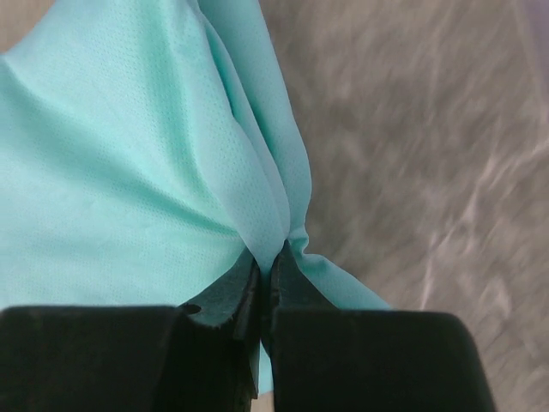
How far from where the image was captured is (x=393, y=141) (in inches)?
7.27

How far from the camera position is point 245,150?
0.133 meters

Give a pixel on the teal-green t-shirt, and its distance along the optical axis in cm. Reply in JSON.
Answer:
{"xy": [129, 163], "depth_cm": 15.9}

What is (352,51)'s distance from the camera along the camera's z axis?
17.4cm

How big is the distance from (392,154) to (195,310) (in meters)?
0.148

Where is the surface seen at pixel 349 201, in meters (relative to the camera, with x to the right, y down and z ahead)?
(0.038, -0.002, 0.189)

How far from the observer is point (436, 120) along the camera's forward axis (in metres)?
0.185

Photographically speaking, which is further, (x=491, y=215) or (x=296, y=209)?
(x=491, y=215)

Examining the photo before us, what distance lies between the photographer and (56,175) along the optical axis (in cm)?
16.1

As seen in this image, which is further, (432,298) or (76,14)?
(432,298)

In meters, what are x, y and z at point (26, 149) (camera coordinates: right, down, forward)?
(-0.120, -0.026, 0.157)

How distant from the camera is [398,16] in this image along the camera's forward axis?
6.78 inches

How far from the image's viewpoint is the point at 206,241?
0.542 feet

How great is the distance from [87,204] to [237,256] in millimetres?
78

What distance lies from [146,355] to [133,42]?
14.4cm

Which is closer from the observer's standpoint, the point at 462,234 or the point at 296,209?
the point at 296,209

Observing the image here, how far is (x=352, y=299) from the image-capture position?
0.508 ft

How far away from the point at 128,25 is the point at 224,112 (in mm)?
54
